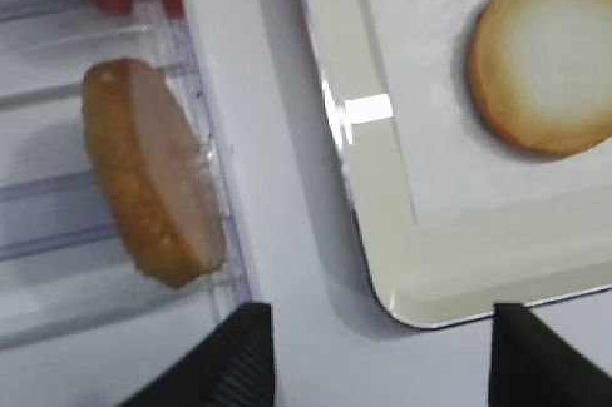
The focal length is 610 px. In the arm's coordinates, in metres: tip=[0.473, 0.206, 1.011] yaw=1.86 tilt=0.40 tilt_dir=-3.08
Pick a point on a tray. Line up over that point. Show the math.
Tray: pixel (470, 224)
Going straight down, the gripper lands at: (343, 266)
Gap right in the image ≈ 0.066 m
Gap up in the image ≈ 0.021 m
Image right, in the arm's axes = (cos(yaw), sin(yaw)) = (cos(1.86), sin(1.86)) = (-0.285, 0.958)
Image up, in the arm's axes = (-sin(yaw), cos(yaw)) = (-0.958, -0.285)
Move = gap right * image right + gap up * image up = 0.066 * (-0.285, 0.958) + 0.021 * (-0.958, -0.285) = (-0.039, 0.057) m
Target = tip + move = (0.473, 0.206) + (-0.039, 0.057) = (0.434, 0.263) m
Length of the move = sqrt((-0.039)^2 + 0.057^2) = 0.069 m
Lined up before the move (within 0.02 m)? 0.069 >= 0.02, so no
